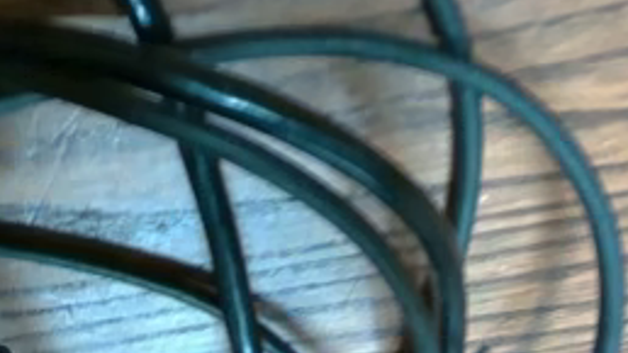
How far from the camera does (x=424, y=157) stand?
127 millimetres

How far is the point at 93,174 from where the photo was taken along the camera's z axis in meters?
0.114

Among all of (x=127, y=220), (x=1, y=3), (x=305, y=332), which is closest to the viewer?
(x=1, y=3)

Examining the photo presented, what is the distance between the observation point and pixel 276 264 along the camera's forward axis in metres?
0.131

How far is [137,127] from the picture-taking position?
111 mm

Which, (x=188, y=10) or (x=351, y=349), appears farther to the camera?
(x=351, y=349)

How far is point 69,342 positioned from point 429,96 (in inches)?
2.76

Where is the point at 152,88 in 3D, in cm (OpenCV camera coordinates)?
(-2.1, -1.2, 10.2)

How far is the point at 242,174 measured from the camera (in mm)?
120

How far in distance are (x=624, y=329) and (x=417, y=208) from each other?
63 millimetres

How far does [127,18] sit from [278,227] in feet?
0.140

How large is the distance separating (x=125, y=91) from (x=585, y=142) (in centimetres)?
7.7

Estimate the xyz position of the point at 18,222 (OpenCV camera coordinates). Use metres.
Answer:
(-0.044, 0.007, 0.115)

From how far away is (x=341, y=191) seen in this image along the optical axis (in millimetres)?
126

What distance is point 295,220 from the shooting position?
0.417 feet

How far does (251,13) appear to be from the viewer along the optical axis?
10.7 cm

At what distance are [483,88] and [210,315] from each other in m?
0.058

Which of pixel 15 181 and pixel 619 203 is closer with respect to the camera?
pixel 15 181

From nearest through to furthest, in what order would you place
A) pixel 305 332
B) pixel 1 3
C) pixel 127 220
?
pixel 1 3 → pixel 127 220 → pixel 305 332

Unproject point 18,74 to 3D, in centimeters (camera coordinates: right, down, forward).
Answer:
(-3.7, -1.3, 9.5)

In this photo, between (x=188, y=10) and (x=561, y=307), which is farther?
(x=561, y=307)

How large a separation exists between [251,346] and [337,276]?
0.019 m

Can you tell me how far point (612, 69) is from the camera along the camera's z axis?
12.7 cm
